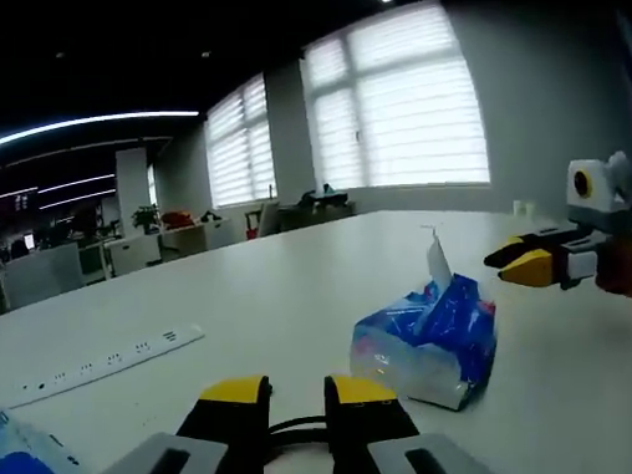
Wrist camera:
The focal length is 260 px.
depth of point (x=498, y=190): 1.64 m.
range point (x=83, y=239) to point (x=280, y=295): 2.63 m.
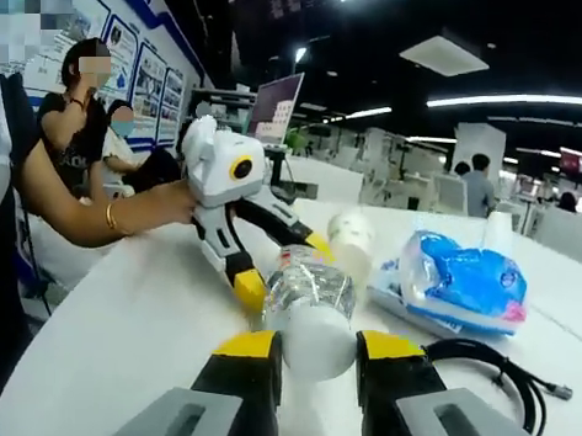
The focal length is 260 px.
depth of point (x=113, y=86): 1.70 m.
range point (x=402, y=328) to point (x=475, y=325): 0.07 m.
